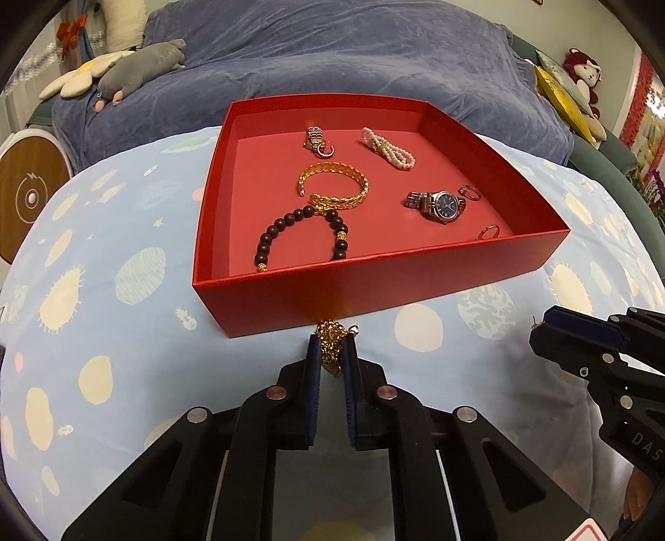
### the red box at column 374, row 287 further from lens than the blue-faced watch at column 439, row 204
(Y/N)
N

### Report the depth value at the spot at pixel column 121, row 284. Reply in plain English.
Depth: 13.6 centimeters.

### distance the blue-faced watch at column 439, row 204 and the red box at column 374, row 287
Reply in plain English.
About 10.8 centimeters, straight-line.

### Which one is more in the foreground, the spot at pixel column 145, row 432 or the spot at pixel column 412, row 153? Reply in plain English.
That would be the spot at pixel column 145, row 432.

### So how far away from us is the spot at pixel column 382, row 249 in this picture? Reply in plain English.
About 16.6 centimeters.

### For my depth test, please say which of the spot at pixel column 186, row 419 and the spot at pixel column 434, row 336 is the farther object. Reply in plain English.
The farther one is the spot at pixel column 434, row 336.

### Estimate the camera's range to the spot at pixel column 423, row 288. Reply in plain English.
13.1 centimeters from the camera.

### What's the spatial distance between the spot at pixel column 412, row 153 and the spot at pixel column 186, row 419? Reply in plain English.
29.3 centimeters or so.

